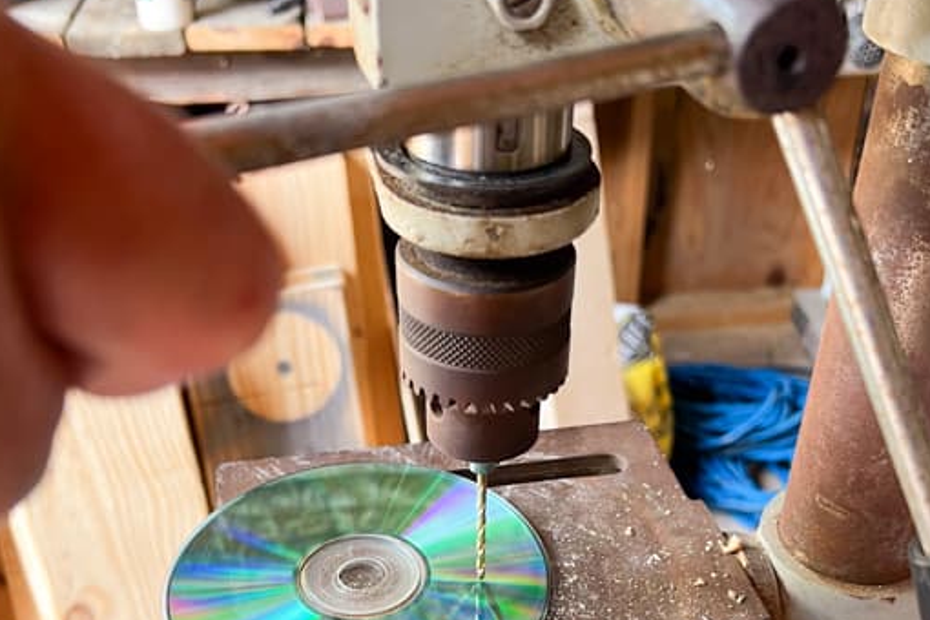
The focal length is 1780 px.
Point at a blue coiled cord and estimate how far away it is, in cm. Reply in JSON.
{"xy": [735, 433], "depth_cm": 129.9}
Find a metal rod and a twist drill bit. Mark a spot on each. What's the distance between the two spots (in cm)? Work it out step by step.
Metal rod: pixel (454, 101), depth ≈ 39.4 cm
Twist drill bit: pixel (482, 518), depth ≈ 57.6 cm
Gap across the image ≈ 9.8 cm
Depth gap = 57.6 - 39.4 = 18.2 cm
Total distance = √(gap across the image² + depth gap²) = √(9.8² + 18.2²) = 20.7 cm
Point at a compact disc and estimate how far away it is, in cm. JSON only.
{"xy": [356, 595], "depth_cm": 58.3}
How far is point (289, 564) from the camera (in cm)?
59.5
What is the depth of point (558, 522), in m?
0.618
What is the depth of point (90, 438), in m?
1.102
